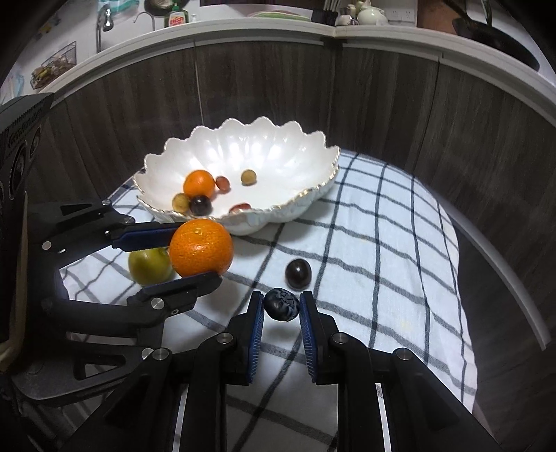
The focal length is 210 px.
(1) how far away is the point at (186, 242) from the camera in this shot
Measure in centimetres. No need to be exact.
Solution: 12
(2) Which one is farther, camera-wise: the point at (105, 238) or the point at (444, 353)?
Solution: point at (444, 353)
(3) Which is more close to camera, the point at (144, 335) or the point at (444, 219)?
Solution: point at (144, 335)
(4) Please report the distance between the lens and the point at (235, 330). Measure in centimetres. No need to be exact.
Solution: 9
